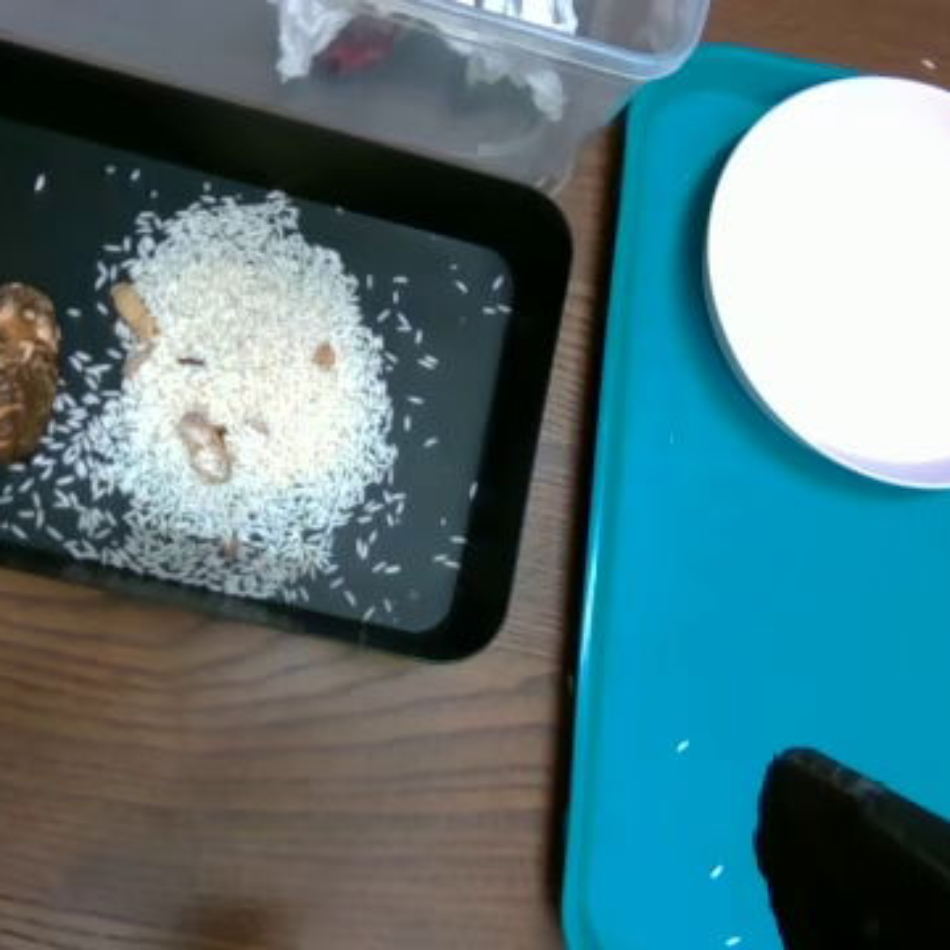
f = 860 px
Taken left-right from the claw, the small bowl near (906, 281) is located 25 centimeters right.
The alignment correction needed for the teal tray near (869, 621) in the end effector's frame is 22 centimeters right and 14 centimeters down.
